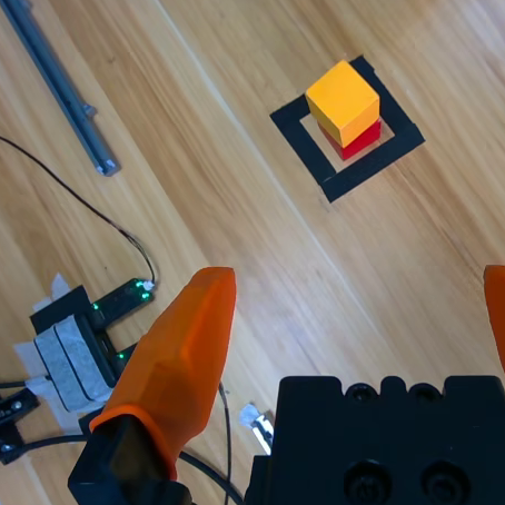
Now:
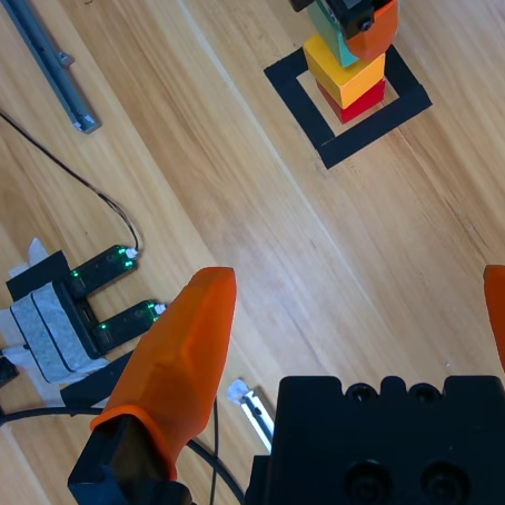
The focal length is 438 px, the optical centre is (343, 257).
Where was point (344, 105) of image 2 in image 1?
[344, 143]
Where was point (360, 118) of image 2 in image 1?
[359, 155]
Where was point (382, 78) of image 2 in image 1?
[378, 118]
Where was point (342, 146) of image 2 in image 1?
[343, 181]
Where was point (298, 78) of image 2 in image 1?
[301, 121]
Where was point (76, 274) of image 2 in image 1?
[96, 306]
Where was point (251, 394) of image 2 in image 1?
[262, 418]
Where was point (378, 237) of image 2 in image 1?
[379, 265]
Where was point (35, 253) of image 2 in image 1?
[57, 288]
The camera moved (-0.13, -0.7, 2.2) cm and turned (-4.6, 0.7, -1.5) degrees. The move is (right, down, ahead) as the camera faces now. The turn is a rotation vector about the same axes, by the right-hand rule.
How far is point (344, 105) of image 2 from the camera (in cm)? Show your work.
Match in image 1: (344, 143)
Lens distortion: small
With the camera's turn undone = (344, 143) rotated by (4.6, -0.7, 1.5) degrees = (342, 105)
Parallax in x = 342 - 344 = -2 px, too small to triangulate
Depth by eye ~ 31.6 cm
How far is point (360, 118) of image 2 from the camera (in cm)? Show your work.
Match in image 1: (359, 155)
Lens distortion: small
With the camera's turn undone = (359, 155) rotated by (4.6, -0.7, 1.5) degrees = (357, 118)
Parallax in x = 357 - 360 = -3 px, too small to triangulate
Depth by eye ~ 36.1 cm
